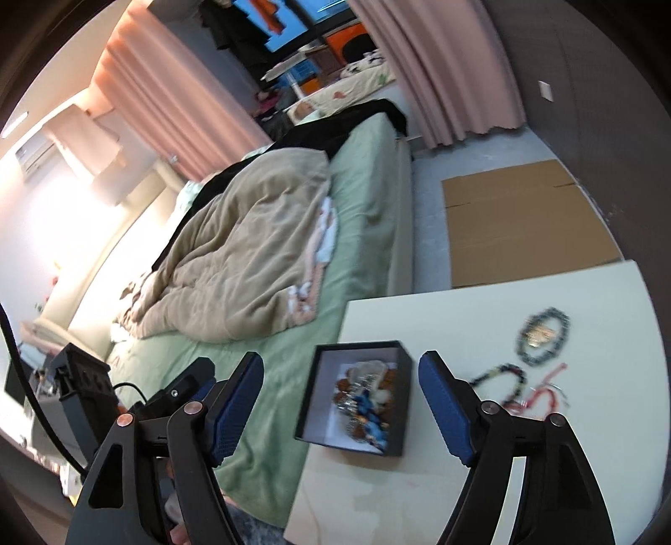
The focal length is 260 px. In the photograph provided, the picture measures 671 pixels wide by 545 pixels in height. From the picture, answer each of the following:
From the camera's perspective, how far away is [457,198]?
3.456 feet

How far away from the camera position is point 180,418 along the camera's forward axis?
65mm

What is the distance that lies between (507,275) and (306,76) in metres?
2.21

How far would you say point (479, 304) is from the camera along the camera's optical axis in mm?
281

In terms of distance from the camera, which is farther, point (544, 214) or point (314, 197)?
point (544, 214)

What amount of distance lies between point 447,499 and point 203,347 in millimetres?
578

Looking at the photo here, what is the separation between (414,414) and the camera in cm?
24.8

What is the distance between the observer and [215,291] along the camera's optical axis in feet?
1.71

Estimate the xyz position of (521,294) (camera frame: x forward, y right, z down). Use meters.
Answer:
(0.254, 0.218, 0.007)

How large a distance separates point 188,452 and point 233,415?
0.085ft

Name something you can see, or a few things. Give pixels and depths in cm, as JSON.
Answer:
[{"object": "smooth white table", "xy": [503, 302], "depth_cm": 26.4}]

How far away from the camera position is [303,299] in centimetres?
44.7

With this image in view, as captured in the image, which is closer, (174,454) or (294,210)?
(174,454)

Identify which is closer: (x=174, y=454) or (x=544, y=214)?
(x=174, y=454)

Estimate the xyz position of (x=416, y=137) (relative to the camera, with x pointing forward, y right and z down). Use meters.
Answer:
(1.379, 0.488, -0.951)

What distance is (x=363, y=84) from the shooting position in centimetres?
119.8

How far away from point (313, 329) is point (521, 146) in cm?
148.2

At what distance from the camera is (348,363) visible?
309mm
